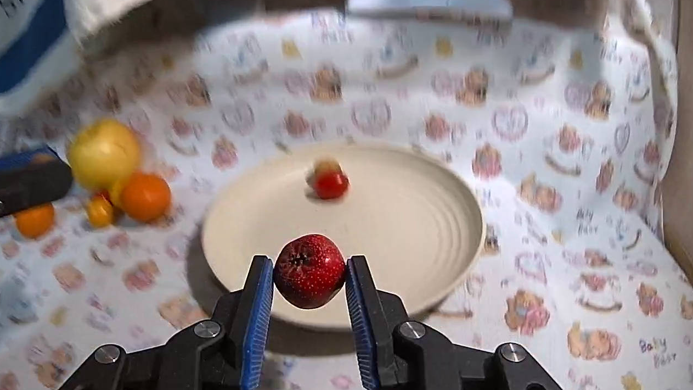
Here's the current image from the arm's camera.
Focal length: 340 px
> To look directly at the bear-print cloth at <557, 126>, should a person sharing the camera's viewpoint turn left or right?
right
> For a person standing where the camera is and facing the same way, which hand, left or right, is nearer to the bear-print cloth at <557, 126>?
right
